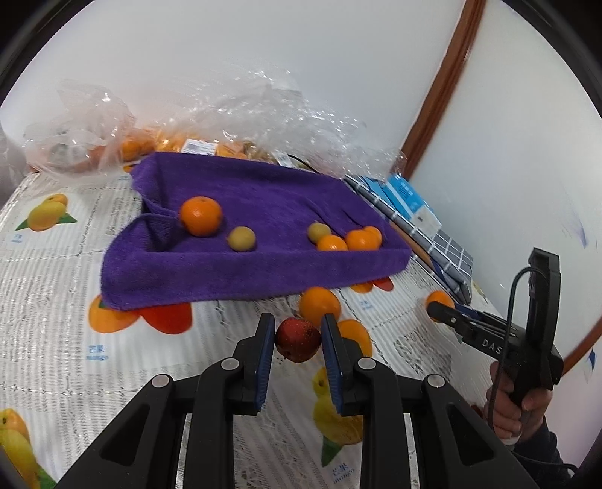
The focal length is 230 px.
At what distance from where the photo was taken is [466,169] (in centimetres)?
53.4

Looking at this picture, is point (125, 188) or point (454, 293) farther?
point (454, 293)

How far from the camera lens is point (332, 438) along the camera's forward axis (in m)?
0.116

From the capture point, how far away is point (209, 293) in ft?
0.524

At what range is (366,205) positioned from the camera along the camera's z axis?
37.2cm

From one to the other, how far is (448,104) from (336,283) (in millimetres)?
781

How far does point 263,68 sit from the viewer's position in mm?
346

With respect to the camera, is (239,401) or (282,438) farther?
(282,438)

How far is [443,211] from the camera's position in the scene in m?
0.628

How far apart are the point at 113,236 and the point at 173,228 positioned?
0.226 ft

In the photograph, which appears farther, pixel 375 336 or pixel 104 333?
pixel 375 336

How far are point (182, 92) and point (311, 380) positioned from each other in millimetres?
486

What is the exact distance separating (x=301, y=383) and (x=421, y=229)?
416 mm

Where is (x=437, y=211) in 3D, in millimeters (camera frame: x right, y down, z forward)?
(456, -165, 645)

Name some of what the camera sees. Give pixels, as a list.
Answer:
- tablecloth (57, 339)

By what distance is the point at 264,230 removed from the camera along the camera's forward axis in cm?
25.7

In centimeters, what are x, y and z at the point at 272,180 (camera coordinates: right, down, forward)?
(-3.8, -12.8, 35.1)

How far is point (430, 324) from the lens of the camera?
9.92 inches
